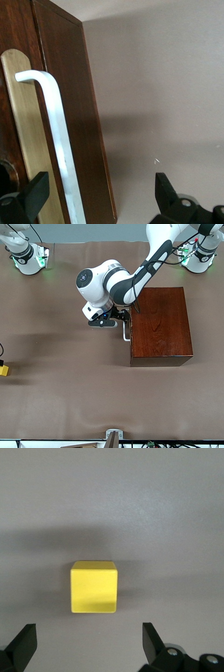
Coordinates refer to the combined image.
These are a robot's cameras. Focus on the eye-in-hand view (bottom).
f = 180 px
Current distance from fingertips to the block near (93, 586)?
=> The gap is 2 in.
